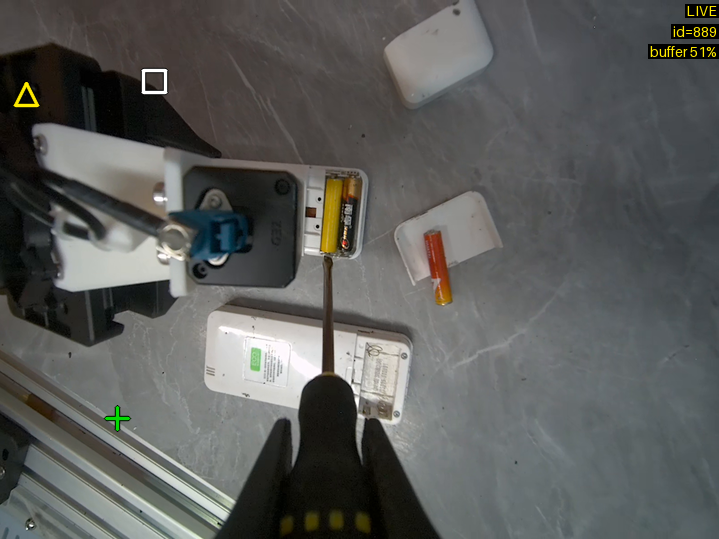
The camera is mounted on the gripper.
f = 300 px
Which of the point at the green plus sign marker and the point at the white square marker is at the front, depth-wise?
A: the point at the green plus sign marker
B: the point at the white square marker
B: the point at the white square marker
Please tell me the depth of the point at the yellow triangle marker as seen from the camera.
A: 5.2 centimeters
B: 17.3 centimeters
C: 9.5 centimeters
C: 9.5 centimeters
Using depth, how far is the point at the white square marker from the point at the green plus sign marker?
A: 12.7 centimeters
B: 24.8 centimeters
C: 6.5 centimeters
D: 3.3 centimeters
B: 24.8 centimeters
